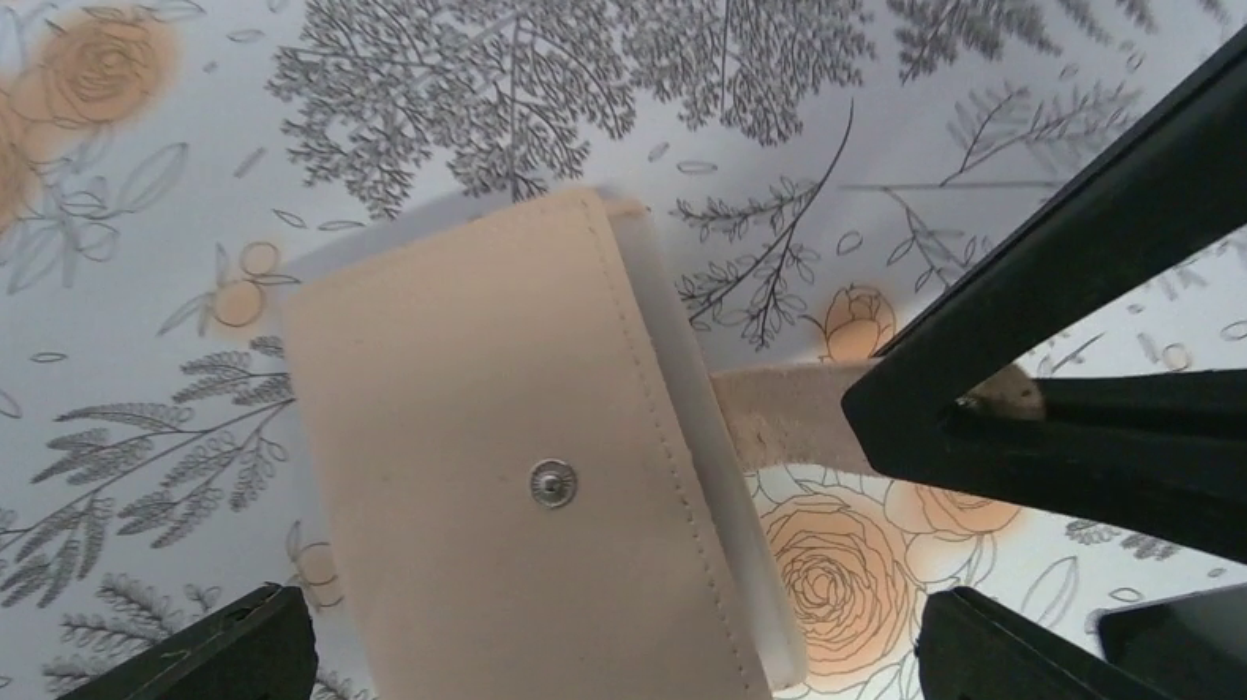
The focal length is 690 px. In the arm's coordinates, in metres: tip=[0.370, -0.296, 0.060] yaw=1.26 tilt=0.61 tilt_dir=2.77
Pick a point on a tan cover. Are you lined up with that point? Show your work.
Tan cover: pixel (550, 620)
Going straight down, the gripper lands at: (614, 596)
Gap right in the picture ≈ -0.011 m
Gap up in the picture ≈ -0.004 m
Picture right, in the arm's axes = (cos(yaw), sin(yaw)) = (cos(1.26), sin(1.26)) = (0.306, 0.952)
Picture up, in the arm's axes = (-sin(yaw), cos(yaw)) = (-0.952, 0.306)
Move = gap right × picture right + gap up × picture up = -0.011 × (0.306, 0.952) + (-0.004) × (-0.952, 0.306) = (0.000, -0.012) m
New position = tip + move = (0.370, -0.296) + (0.000, -0.012) = (0.370, -0.308) m
Distance to move = √(0.000² + (-0.012)²) = 0.012 m
Lined up (within 0.02 m)? 0.012 < 0.02, so yes
